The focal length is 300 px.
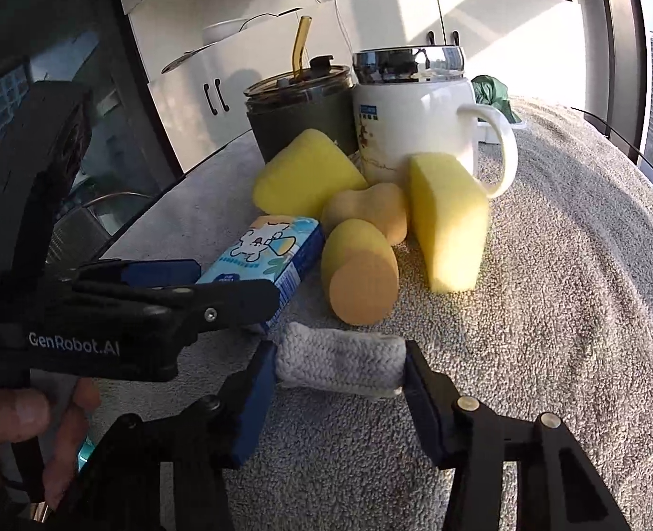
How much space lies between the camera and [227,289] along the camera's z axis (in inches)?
4.28

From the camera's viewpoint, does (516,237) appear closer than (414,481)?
No

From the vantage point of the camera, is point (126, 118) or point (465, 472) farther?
point (126, 118)

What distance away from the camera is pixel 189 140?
106.1 cm

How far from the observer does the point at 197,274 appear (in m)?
0.199

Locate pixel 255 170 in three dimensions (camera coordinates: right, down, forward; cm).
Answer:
(-9.1, -12.0, 35.3)

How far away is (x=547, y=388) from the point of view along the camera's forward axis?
93 millimetres

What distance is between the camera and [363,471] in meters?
0.094

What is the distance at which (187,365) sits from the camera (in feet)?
0.498

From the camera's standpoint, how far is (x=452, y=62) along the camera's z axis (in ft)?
0.431

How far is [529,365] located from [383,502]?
0.283 feet

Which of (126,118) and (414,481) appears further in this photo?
(126,118)

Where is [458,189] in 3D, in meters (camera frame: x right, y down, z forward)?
(0.059, -0.035, 0.120)

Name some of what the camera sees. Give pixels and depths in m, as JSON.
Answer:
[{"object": "small grey-white knitted cloth", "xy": [341, 362], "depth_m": 0.105}]

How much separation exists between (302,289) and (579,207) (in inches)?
8.94

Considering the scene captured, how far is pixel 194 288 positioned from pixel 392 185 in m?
0.128

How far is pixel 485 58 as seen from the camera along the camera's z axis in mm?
506
